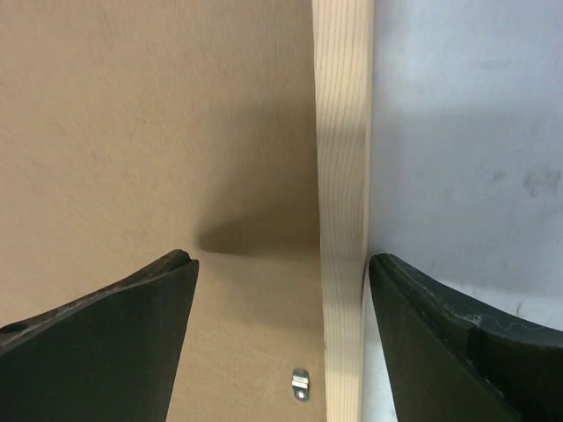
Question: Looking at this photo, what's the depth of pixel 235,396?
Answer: Approximately 0.207 meters.

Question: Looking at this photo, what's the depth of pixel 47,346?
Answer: Approximately 0.062 meters.

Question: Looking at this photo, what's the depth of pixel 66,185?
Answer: Approximately 0.170 meters.

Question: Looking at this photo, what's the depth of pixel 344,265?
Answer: Approximately 0.144 meters.

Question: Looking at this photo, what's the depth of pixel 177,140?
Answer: Approximately 0.143 meters.

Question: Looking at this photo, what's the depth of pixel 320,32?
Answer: Approximately 0.110 meters.

